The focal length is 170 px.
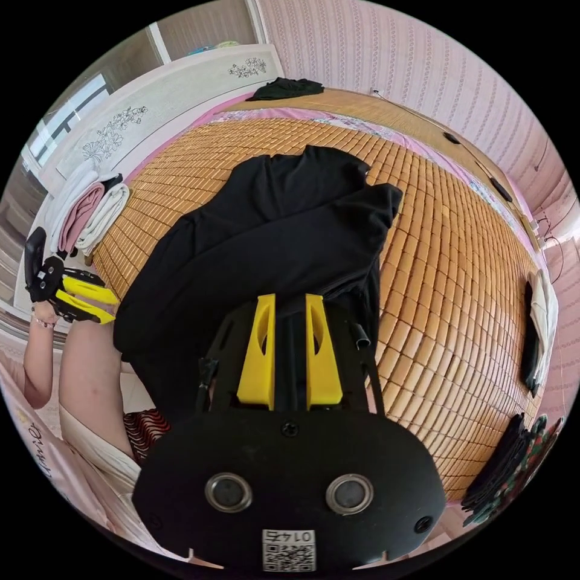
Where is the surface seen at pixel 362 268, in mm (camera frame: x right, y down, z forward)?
(100, -37, 221)

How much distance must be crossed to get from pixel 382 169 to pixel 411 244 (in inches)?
8.32

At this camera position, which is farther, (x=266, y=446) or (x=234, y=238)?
(x=234, y=238)

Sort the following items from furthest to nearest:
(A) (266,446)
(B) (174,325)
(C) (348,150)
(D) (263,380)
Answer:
1. (C) (348,150)
2. (B) (174,325)
3. (D) (263,380)
4. (A) (266,446)

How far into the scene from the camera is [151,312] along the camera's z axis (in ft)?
0.766

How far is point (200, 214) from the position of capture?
27.3cm

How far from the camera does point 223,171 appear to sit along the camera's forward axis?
33.1 cm

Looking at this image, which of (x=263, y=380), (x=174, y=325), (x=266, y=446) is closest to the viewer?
(x=266, y=446)

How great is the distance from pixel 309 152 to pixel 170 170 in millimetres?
466

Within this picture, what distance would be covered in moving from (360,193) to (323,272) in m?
0.163

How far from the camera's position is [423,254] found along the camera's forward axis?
22.7cm

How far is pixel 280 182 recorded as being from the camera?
288 mm

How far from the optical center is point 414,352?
185mm

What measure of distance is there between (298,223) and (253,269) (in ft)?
0.340

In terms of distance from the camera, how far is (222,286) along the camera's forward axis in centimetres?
23.1

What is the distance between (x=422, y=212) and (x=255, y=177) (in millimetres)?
335

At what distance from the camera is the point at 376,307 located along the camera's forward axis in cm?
19.4

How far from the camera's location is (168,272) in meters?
0.251

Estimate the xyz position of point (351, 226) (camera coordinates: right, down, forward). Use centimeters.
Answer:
(9.5, -10.8, 24.4)

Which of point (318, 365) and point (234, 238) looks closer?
point (318, 365)

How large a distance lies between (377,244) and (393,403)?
0.719ft

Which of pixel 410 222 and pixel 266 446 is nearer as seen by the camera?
pixel 266 446

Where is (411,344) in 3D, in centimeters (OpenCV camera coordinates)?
(16.3, 6.5, 18.8)
